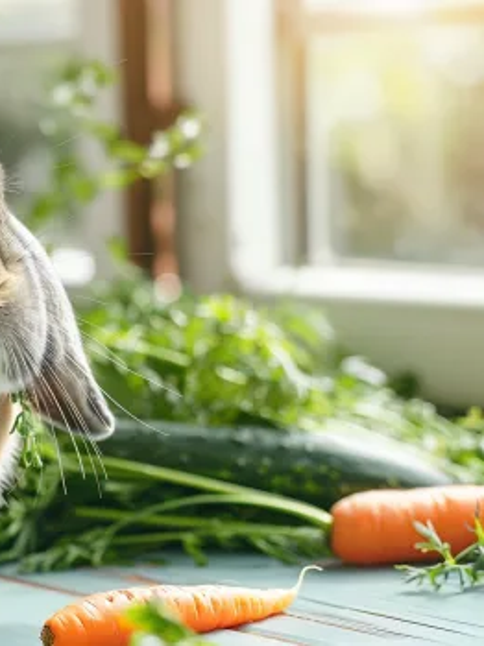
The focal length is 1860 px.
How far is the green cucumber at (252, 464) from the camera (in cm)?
87.3
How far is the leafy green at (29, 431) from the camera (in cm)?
74.1
